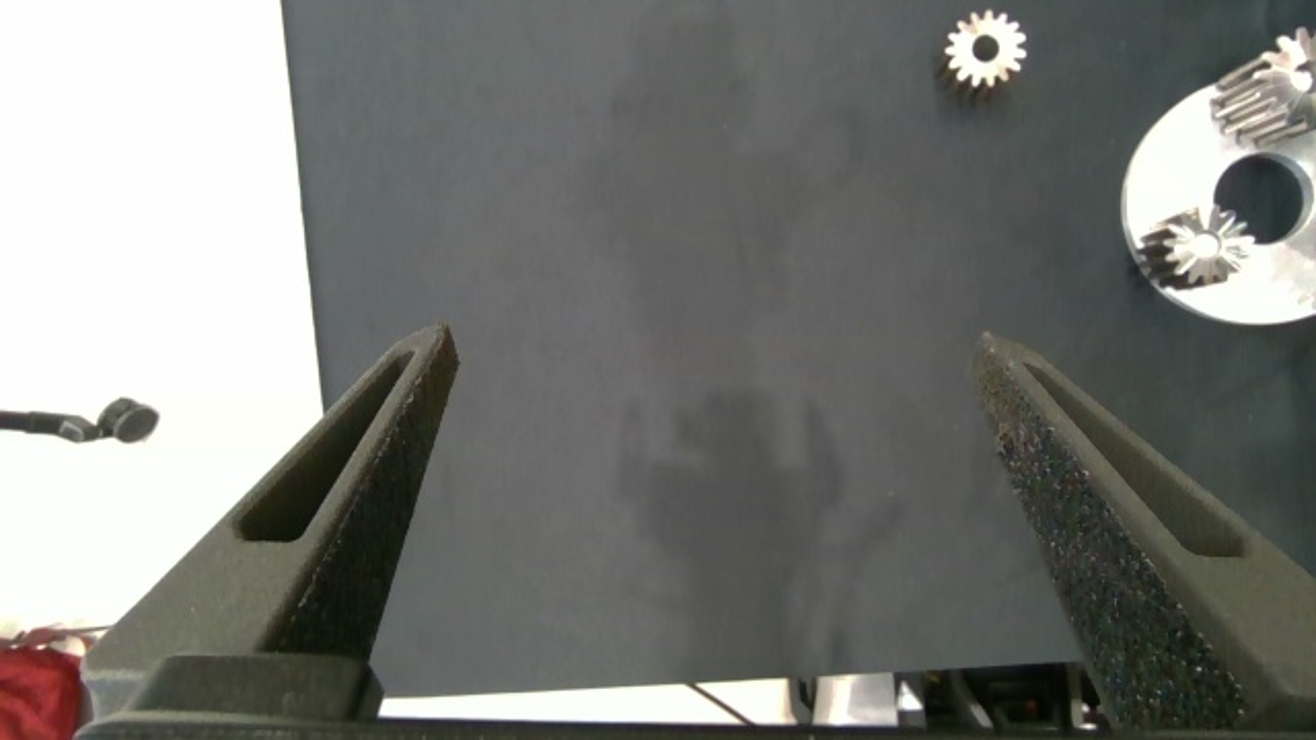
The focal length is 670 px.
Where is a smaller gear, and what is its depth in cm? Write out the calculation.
Pixel: (983, 52)
Edge pixels: (947, 53), (1022, 46)
Span in pixels = √((1022 - 947)² + (53 - 46)²) = 75 px
Real span ≈ 4.0 cm
Distance = focal length × real span / span in pixels = 670 × 4.0 / 75 = 35.7 cm
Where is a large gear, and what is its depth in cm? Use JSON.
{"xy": [1263, 105], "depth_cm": 35.1}
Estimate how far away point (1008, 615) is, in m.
0.393
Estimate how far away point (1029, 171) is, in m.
0.391
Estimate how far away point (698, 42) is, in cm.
41.3
